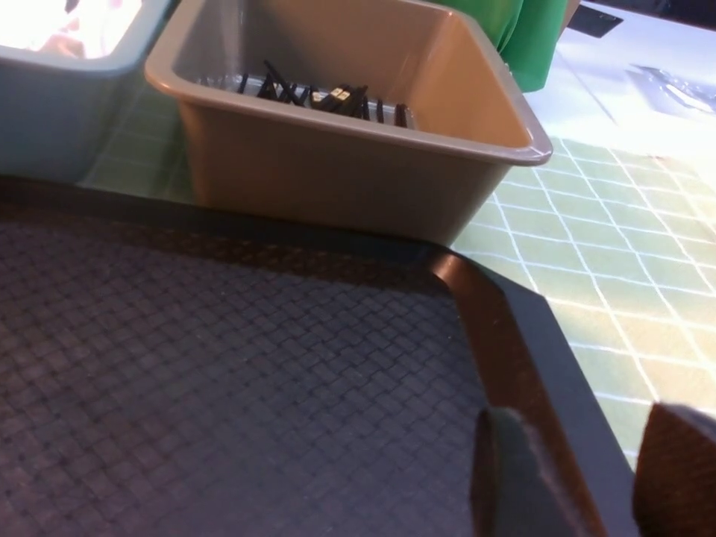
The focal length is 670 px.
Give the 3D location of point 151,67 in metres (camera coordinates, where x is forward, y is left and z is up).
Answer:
(0.364, 0.111, 0.108)

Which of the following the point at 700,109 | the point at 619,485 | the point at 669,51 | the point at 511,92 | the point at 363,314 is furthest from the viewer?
the point at 669,51

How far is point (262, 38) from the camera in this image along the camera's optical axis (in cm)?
60.2

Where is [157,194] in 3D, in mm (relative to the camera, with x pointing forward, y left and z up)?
(431, 128, 48)

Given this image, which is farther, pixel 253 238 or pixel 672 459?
pixel 253 238

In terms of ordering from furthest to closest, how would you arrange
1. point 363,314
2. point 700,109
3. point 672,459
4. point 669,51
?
1. point 669,51
2. point 700,109
3. point 363,314
4. point 672,459

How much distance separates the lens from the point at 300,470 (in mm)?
273

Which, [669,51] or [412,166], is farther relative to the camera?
[669,51]

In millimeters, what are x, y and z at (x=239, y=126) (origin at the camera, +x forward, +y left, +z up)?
(366, 64, 77)

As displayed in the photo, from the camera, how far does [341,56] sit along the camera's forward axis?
0.611 m

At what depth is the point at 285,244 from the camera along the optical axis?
404 mm

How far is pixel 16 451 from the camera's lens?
254 millimetres

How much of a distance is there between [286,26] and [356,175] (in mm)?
267

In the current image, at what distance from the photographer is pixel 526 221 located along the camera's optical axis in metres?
0.502

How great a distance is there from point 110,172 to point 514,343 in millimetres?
281

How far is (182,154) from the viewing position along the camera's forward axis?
483 millimetres

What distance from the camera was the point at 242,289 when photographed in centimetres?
36.3

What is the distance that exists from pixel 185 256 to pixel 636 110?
0.585 meters

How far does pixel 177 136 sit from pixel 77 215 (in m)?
0.140

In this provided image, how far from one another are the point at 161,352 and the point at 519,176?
35.8 centimetres

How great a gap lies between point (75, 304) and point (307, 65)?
36.5 centimetres

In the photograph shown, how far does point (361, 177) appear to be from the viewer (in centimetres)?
39.1

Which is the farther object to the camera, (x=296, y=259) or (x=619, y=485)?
(x=296, y=259)
